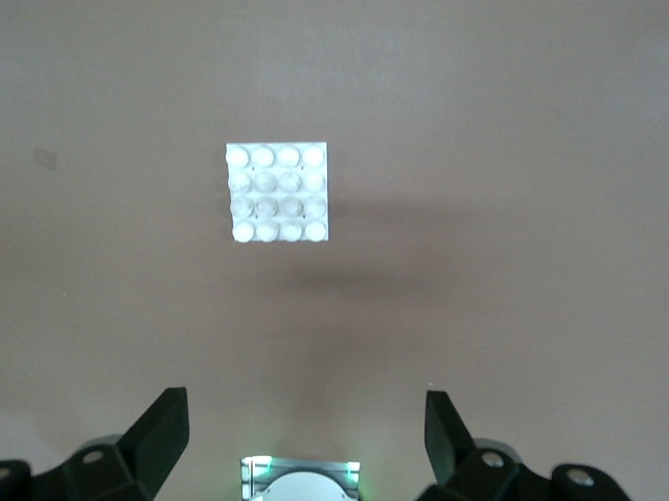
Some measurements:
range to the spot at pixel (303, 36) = 18.7 in
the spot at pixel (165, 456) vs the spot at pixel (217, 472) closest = The spot at pixel (165, 456)
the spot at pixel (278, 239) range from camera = 21.2 in
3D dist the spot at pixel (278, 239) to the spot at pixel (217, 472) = 17.1 in
